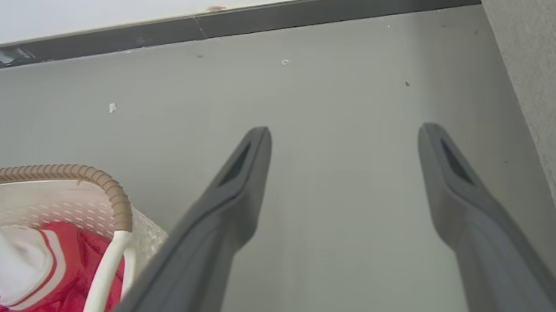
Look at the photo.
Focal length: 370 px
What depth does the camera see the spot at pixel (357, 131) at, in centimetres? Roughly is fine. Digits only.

41

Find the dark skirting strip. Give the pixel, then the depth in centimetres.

(309, 9), 48 cm

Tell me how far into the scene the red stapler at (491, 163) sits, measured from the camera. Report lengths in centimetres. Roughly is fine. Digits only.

No red stapler visible.

